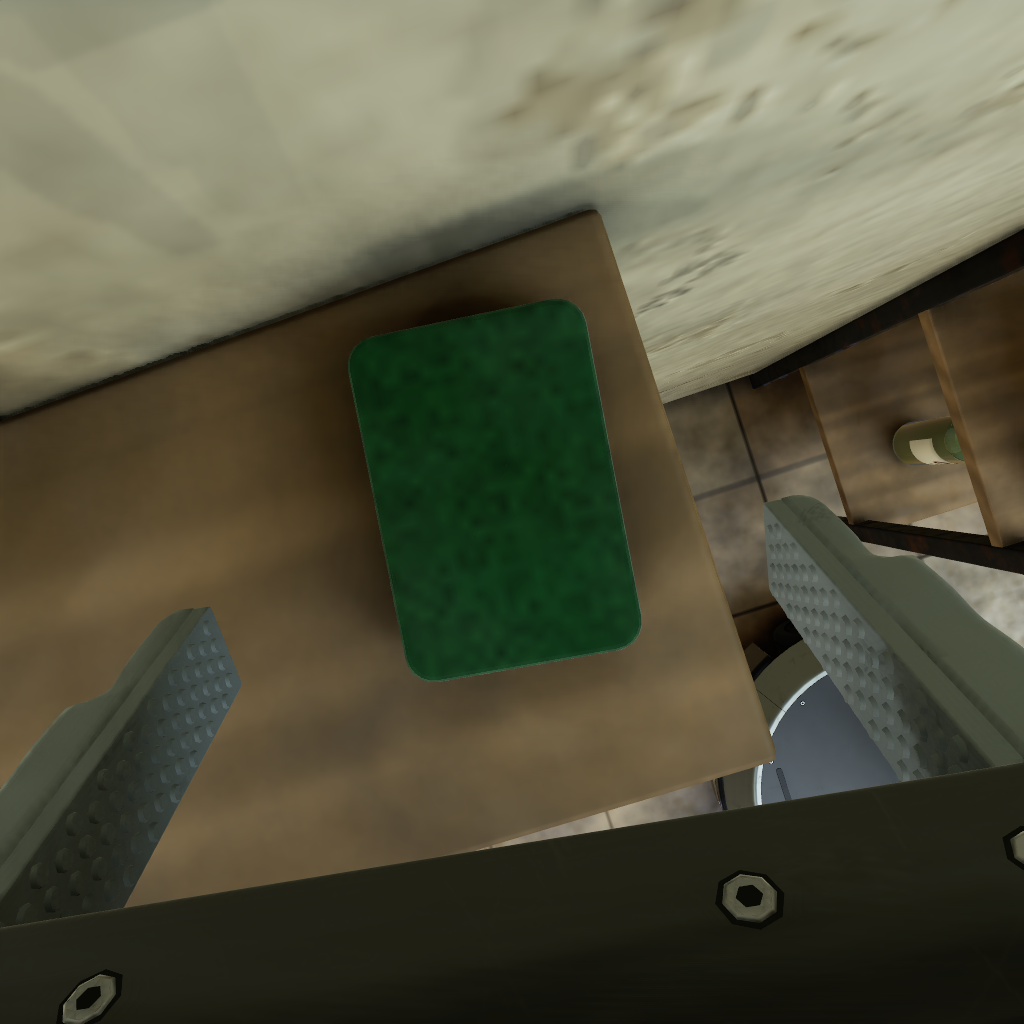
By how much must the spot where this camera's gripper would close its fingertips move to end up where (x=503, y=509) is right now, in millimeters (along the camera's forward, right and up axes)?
(47, 2, 18)

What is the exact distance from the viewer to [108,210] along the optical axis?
14.3cm

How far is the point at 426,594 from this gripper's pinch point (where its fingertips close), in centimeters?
5.3

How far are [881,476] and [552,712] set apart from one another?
1120 millimetres

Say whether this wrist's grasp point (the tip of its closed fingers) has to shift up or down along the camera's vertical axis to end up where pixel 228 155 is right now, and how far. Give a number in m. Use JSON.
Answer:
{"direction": "up", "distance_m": 0.083}

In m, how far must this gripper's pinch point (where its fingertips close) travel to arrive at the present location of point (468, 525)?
0.05

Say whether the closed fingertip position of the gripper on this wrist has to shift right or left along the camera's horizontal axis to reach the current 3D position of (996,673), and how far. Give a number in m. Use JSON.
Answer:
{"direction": "right", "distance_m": 0.061}

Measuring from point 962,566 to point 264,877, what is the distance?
157.1cm

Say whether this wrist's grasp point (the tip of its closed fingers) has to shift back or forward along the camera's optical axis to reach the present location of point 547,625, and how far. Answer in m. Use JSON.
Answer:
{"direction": "forward", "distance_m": 0.047}

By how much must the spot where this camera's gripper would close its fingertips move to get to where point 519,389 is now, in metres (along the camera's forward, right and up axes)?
(0.045, 0.006, 0.049)

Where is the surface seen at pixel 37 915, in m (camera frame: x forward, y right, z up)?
(0.092, -0.058, -0.049)

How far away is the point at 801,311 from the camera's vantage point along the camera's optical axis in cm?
69.4

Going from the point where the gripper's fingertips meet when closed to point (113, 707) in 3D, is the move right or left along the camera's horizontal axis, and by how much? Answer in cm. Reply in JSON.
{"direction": "left", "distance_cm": 6.0}

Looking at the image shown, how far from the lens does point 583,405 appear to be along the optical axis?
196 millimetres

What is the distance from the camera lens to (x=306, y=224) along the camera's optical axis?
17.7 centimetres

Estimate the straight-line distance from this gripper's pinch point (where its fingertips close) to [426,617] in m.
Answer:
0.05

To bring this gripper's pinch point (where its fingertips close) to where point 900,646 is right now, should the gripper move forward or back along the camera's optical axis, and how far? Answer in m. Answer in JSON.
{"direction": "back", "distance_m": 0.055}

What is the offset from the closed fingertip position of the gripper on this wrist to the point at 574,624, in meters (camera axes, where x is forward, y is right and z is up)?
(0.047, 0.021, -0.013)

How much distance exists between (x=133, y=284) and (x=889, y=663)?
177 millimetres

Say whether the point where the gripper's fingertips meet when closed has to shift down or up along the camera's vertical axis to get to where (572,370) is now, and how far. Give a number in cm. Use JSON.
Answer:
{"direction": "up", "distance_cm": 5.4}
